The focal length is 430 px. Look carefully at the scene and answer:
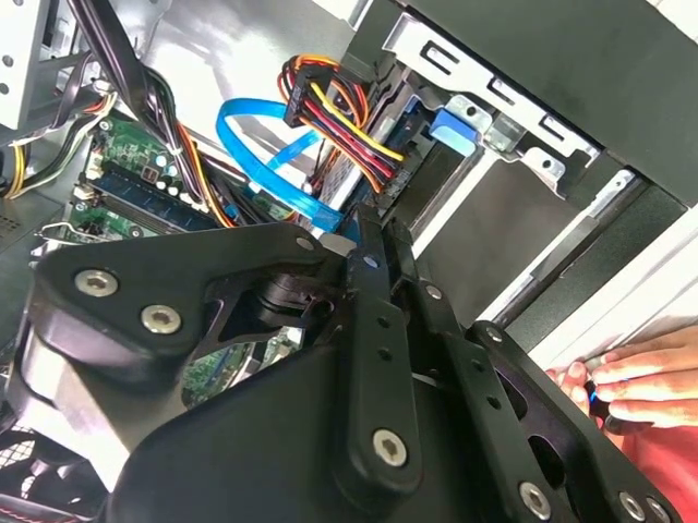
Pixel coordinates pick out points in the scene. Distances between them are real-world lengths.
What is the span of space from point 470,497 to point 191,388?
1.354ft

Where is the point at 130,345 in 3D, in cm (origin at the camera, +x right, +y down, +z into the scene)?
(-3.3, 1.4, 6.6)

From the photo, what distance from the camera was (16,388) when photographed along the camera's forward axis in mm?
76

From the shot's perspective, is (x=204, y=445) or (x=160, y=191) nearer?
(x=204, y=445)

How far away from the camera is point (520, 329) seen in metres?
0.181

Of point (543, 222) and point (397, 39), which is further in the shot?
point (543, 222)

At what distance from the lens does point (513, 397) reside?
110 millimetres

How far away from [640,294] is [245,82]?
37.9cm

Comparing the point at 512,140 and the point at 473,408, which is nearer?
the point at 473,408

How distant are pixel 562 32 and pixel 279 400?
0.128m

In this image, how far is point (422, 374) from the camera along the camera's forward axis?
0.108 metres

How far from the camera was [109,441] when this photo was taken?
66 mm

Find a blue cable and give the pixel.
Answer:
[260,167]

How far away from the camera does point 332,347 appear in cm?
9.0

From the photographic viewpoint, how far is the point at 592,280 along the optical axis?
0.168 m

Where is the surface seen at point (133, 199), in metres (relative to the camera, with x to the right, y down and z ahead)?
(-0.151, -0.041, 0.303)

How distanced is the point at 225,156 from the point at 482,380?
0.280 meters

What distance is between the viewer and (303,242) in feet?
0.385
